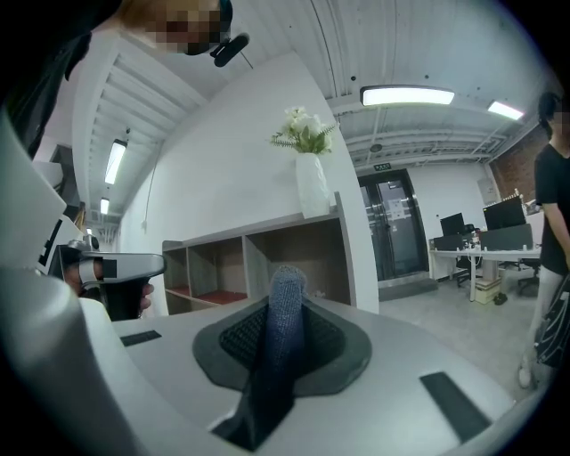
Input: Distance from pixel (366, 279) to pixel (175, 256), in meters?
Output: 0.881 metres.
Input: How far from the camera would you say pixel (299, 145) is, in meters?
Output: 0.320 metres.
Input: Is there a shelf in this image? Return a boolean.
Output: True
